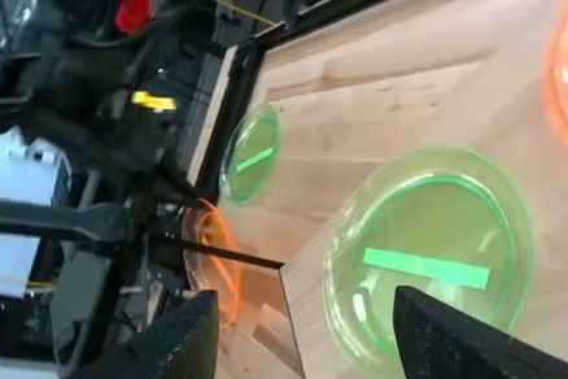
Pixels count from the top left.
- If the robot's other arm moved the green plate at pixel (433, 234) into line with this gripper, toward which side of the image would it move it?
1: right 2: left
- 2
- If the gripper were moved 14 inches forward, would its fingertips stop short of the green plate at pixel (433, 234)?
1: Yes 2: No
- 2
